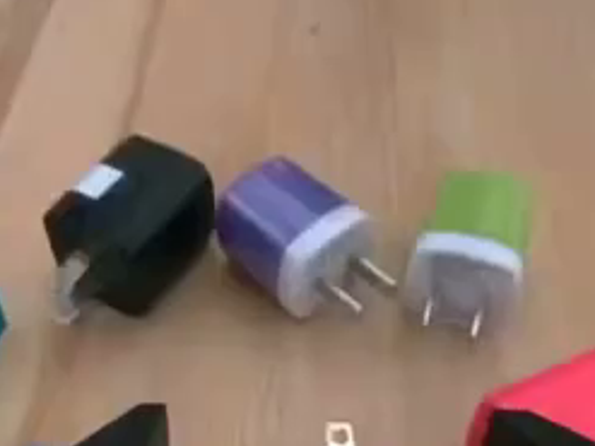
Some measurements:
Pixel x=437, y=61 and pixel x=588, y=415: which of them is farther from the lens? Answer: Pixel x=437, y=61 is the more distant one.
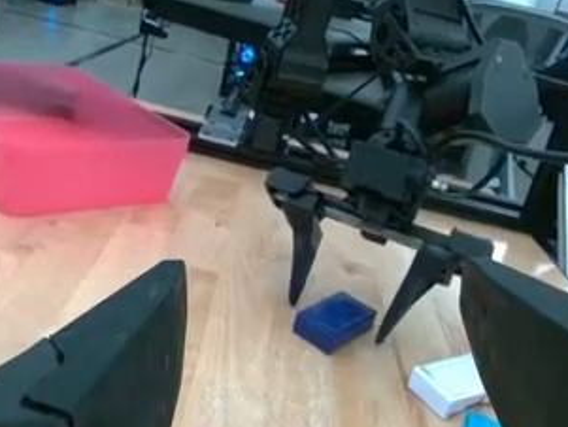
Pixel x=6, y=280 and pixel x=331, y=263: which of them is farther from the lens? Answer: Pixel x=331, y=263 is the more distant one.
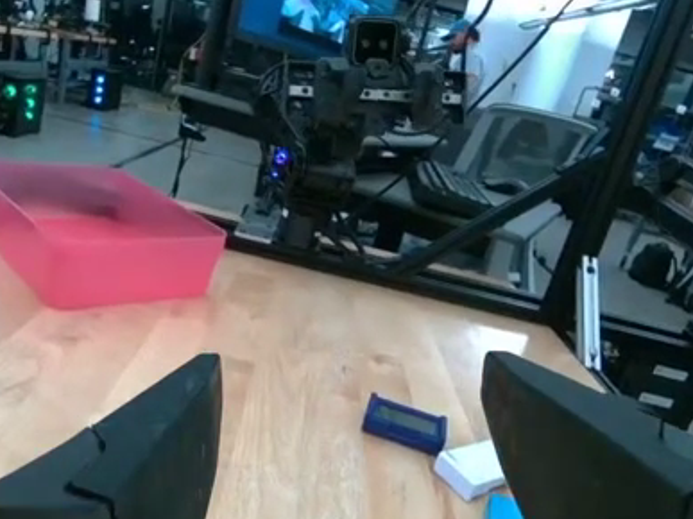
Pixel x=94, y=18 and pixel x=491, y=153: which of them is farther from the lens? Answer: Pixel x=94, y=18 is the more distant one.
